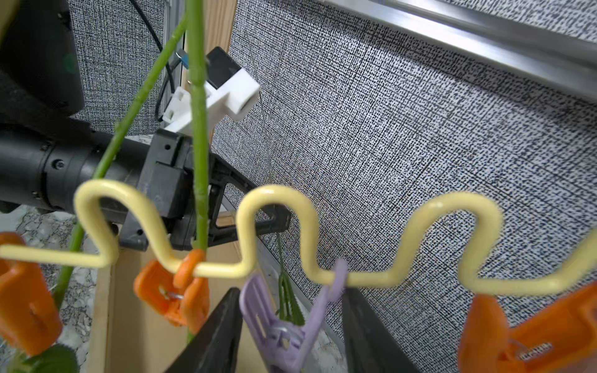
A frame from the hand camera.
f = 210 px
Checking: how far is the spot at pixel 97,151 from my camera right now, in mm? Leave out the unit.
134
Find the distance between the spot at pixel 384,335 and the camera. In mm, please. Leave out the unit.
67
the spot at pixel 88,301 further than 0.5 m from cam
no
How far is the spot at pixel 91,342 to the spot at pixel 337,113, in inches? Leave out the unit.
17.4
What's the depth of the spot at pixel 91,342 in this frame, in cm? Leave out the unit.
25.6
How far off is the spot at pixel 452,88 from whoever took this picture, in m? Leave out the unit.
0.240
